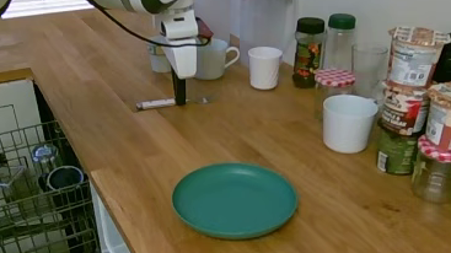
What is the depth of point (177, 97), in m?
1.065
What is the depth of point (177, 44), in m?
0.918
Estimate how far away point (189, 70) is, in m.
0.943
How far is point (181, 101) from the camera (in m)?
1.075
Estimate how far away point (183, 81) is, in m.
1.040
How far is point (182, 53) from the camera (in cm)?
92.3
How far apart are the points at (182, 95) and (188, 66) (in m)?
0.132
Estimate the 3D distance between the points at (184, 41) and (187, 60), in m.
0.037
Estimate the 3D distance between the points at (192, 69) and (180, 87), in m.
0.112
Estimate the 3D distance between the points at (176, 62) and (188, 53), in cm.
2.9
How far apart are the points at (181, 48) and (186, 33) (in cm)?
2.9
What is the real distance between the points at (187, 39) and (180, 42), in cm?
1.6
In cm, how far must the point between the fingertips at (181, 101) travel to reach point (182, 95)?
2.5
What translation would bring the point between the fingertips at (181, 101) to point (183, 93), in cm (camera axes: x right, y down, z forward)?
0.7, -1.3, -2.3
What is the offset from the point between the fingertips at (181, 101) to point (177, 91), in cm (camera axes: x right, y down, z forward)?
-0.6, -1.7, -3.2
